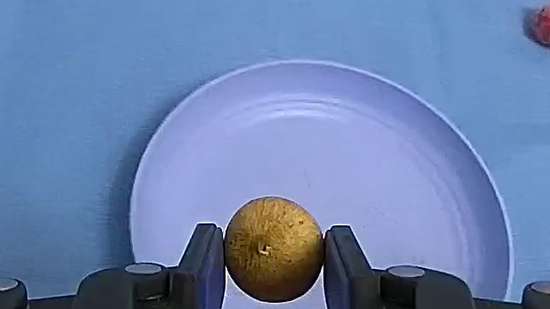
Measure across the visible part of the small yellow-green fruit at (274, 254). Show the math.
Physical span ~ 2.3 cm
Opposite edges: (274, 197), (274, 302)
Apparent span = 302 - 197 = 105 px
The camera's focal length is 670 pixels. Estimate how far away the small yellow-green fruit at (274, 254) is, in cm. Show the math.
Distance from the camera = focal length * physical span / apparent span = 670 * 2.3 / 105 = 14.7 cm
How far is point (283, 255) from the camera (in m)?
0.133
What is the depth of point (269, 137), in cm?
36.1
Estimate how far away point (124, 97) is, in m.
0.366
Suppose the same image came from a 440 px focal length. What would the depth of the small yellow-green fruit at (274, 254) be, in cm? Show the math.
Distance from the camera = focal length * physical span / apparent span = 440 * 2.3 / 105 = 9.6 cm
